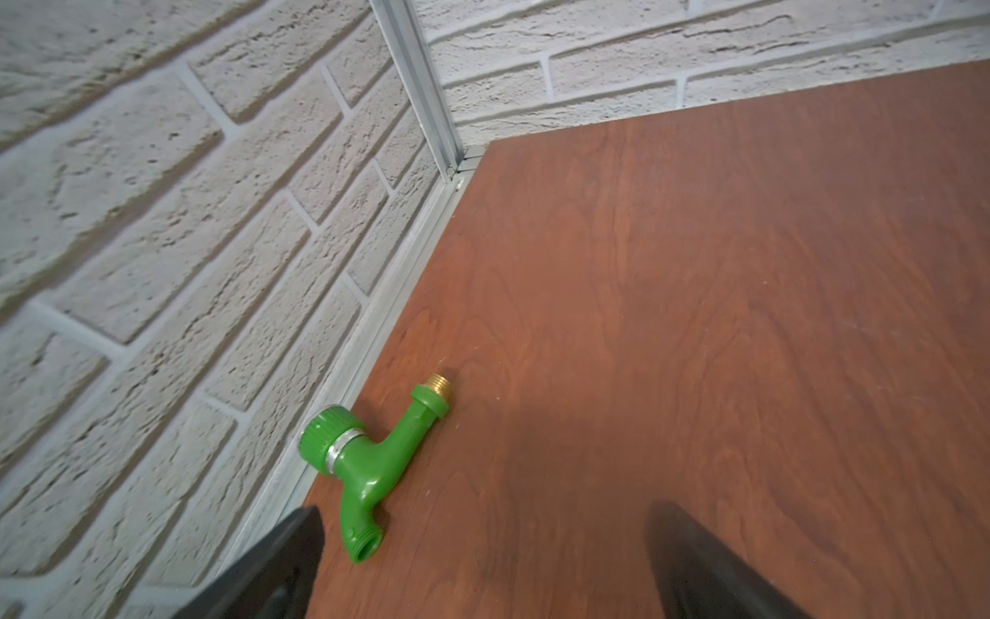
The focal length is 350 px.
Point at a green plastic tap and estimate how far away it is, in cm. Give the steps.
Position in the image: (369, 455)
Opposite edges: (309, 423), (404, 472)
Size in pixels = sqrt((404 - 309)^2 + (472 - 423)^2) = 107 px
True size: about 7.2 cm
Distance from the camera = focal length * true size / size in pixels = 350 * 7.2 / 107 = 23.6 cm
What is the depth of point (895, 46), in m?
0.301
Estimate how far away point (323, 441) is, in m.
0.222
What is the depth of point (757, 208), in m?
0.263
